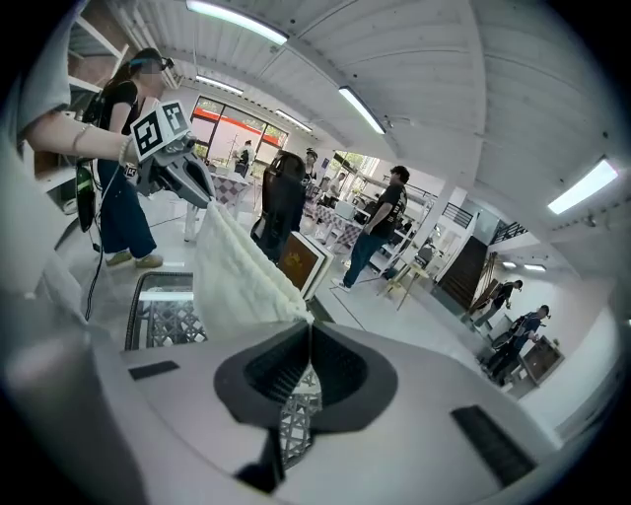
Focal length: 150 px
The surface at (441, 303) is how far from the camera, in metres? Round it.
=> Around 2.5 meters
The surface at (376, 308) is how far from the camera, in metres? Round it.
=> Around 2.0 meters
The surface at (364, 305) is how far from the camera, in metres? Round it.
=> Around 2.0 meters
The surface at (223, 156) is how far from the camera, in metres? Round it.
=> Around 4.1 meters
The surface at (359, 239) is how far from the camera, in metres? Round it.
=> Around 1.9 meters
